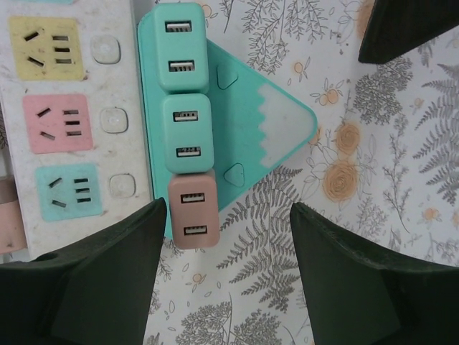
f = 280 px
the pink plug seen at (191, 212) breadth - 1 inch
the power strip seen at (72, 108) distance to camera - 7 inches
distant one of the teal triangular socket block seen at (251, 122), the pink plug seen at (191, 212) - The teal triangular socket block
